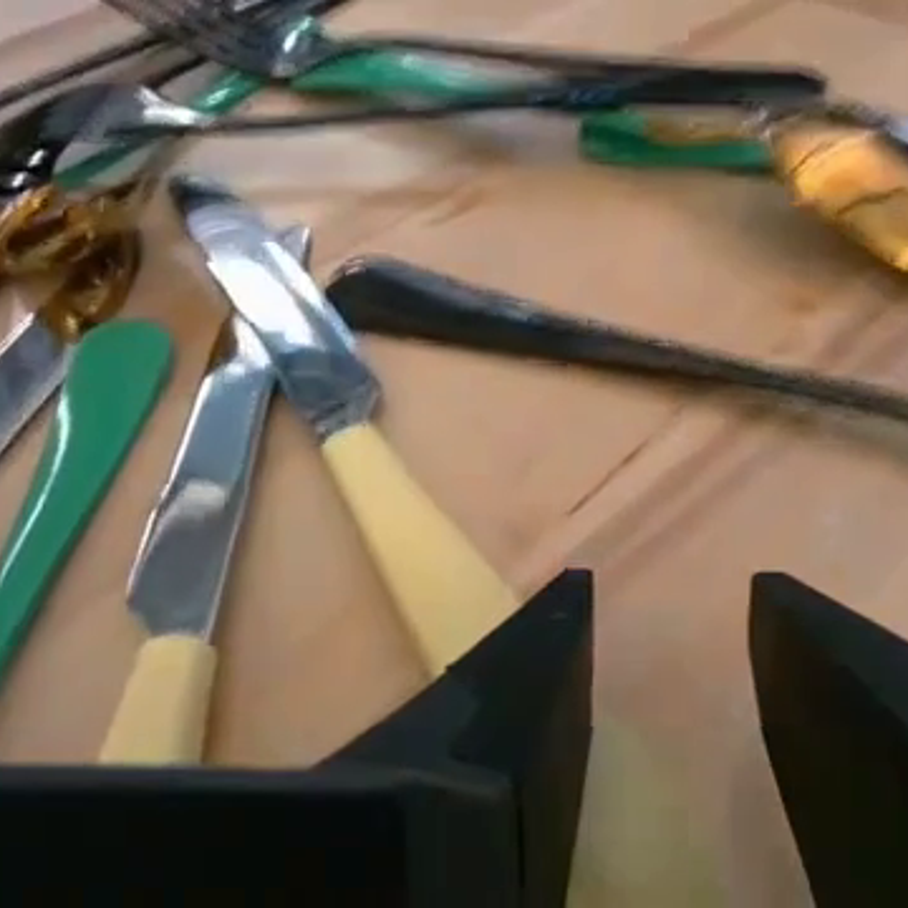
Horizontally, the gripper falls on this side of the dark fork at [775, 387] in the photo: left
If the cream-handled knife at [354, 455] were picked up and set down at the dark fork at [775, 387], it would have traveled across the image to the right.
